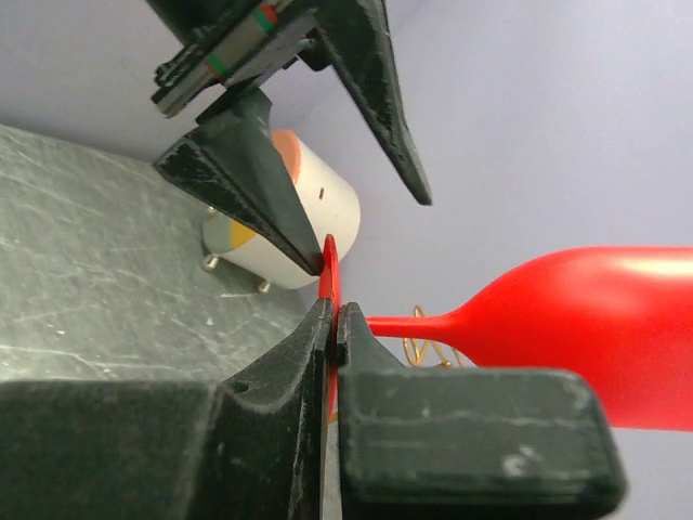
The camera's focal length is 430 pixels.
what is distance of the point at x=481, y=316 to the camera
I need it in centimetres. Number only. 17
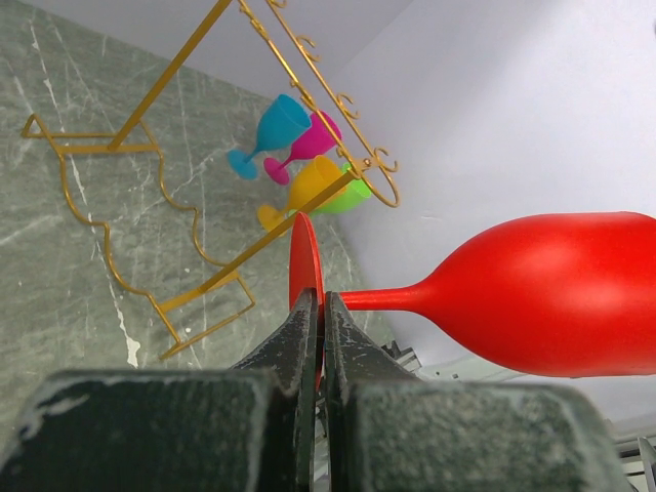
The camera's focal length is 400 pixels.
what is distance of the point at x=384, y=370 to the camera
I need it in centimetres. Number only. 8
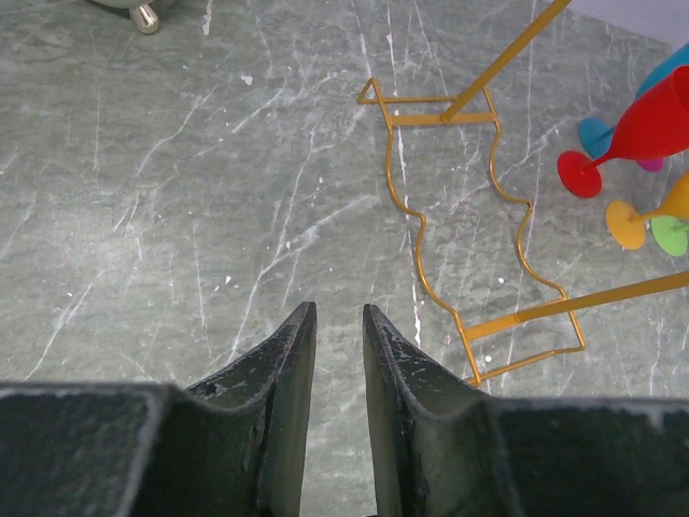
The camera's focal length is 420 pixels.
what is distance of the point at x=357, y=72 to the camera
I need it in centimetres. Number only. 50
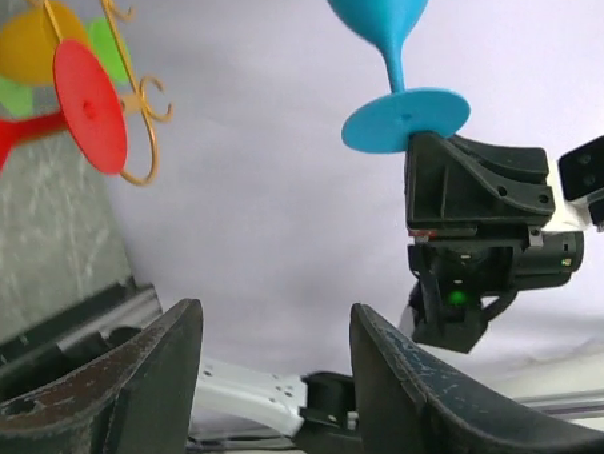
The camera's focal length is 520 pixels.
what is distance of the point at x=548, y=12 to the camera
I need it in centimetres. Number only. 76
